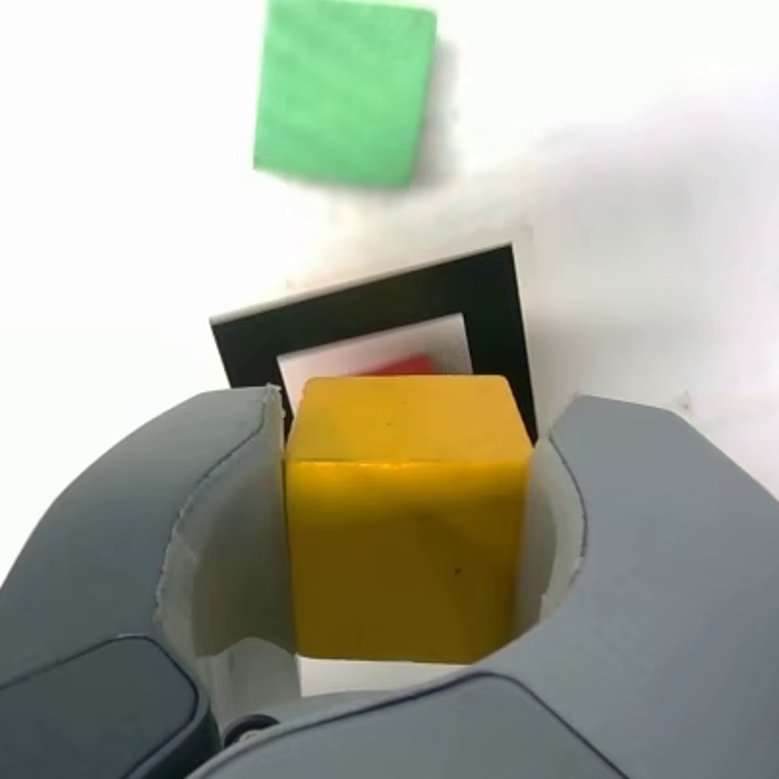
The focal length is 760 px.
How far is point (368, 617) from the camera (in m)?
0.122
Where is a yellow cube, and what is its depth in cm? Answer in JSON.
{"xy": [416, 540], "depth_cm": 11.5}
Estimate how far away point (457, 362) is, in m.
0.248
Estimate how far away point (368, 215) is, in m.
0.228
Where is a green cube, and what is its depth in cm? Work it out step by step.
Location: (345, 68)
Edge pixels: (262, 81), (423, 100)
Apparent span = √((423 − 262)² + (100 − 81)²) = 162 px
Real span ≈ 3.8 cm
Depth = focal length × real span ÷ apparent span = 760 × 3.8 ÷ 162 = 17.8 cm
